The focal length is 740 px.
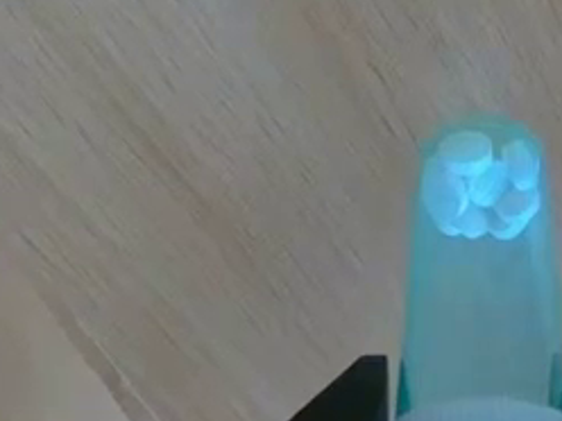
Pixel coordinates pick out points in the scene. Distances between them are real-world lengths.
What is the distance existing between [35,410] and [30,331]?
0.036 meters

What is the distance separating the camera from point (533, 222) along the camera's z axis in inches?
4.22

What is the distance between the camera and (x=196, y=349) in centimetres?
15.5

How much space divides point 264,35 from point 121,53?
0.086 ft

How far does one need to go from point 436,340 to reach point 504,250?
1.8 centimetres

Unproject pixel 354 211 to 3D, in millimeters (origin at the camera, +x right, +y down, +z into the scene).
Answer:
(15, 0, 145)

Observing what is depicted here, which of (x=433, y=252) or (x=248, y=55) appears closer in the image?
(x=433, y=252)

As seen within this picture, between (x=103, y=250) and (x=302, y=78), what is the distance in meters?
0.052

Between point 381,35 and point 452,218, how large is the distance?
0.044 metres

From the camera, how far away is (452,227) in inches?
4.27

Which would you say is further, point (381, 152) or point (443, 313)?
point (381, 152)

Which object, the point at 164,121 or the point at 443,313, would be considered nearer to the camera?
the point at 443,313

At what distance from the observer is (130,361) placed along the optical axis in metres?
0.156

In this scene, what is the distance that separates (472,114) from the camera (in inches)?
5.45

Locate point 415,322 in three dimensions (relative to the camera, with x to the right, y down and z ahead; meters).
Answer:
(0.019, 0.016, 0.101)

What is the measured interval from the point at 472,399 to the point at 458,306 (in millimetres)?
18

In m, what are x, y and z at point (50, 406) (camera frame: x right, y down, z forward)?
(-0.096, 0.084, 0.325)

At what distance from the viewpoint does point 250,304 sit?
151 mm

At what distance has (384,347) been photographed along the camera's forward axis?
0.151 metres

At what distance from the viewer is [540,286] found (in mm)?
99

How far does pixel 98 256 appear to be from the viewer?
0.499 feet
